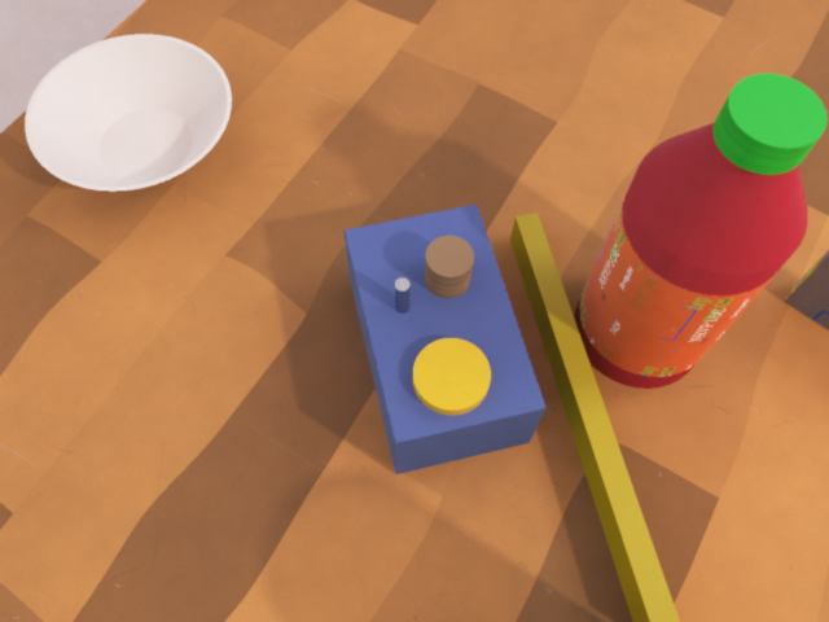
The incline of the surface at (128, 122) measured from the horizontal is 1°.
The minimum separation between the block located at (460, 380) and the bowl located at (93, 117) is 8.8 cm.
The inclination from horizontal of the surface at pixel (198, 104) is 48°.
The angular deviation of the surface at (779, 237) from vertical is 31°.
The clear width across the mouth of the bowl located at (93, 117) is 9.9 cm.
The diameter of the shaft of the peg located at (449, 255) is 2.0 cm.
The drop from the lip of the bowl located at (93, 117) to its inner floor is 2.8 cm.
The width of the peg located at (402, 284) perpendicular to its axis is 0.6 cm.
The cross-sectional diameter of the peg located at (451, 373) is 3.1 cm.
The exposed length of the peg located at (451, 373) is 0.6 cm.
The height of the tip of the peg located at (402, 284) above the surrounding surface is 2.0 cm.
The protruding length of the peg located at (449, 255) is 1.9 cm.
